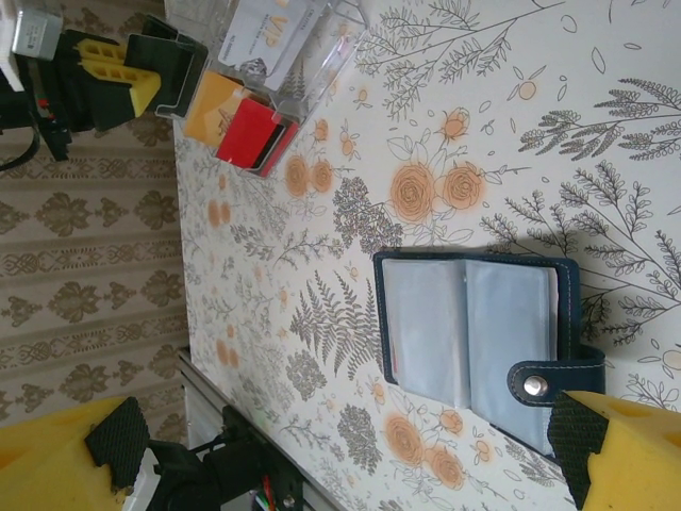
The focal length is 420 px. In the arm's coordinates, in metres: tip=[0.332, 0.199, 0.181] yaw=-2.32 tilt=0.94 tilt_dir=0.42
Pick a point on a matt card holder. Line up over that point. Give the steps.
Matt card holder: pixel (479, 319)
Where the gripper would land: (621, 298)
Error right in the picture ≈ -0.069 m
Error up in the picture ≈ -0.022 m
Picture right, in the arm's axes = (cos(yaw), sin(yaw)) = (cos(-2.32), sin(-2.32)) = (-0.681, -0.732)
Picture up, in the arm's axes = (-sin(yaw), cos(yaw)) = (0.732, -0.681)
Move = error right × picture right + error up × picture up = -0.069 × (-0.681, -0.732) + (-0.022) × (0.732, -0.681) = (0.031, 0.065) m
Goal = tip + move = (0.332, 0.199) + (0.031, 0.065) = (0.363, 0.264) m
Distance to move = √(0.031² + 0.065²) = 0.072 m
Already lined up (within 0.02 m)? 0.072 ≥ 0.02, so no
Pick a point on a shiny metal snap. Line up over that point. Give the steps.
Shiny metal snap: pixel (529, 384)
Where the gripper would land: (621, 298)
Error right in the picture ≈ -0.020 m
Error up in the picture ≈ -0.036 m
Picture right, in the arm's axes = (cos(yaw), sin(yaw)) = (cos(-2.32), sin(-2.32)) = (-0.681, -0.732)
Picture up, in the arm's axes = (-sin(yaw), cos(yaw)) = (0.732, -0.681)
Move = error right × picture right + error up × picture up = -0.020 × (-0.681, -0.732) + (-0.036) × (0.732, -0.681) = (-0.013, 0.039) m
Goal = tip + move = (0.332, 0.199) + (-0.013, 0.039) = (0.319, 0.238) m
Distance to move = √((-0.013)² + 0.039²) = 0.041 m
Already lined up (within 0.02 m)? 0.041 ≥ 0.02, so no
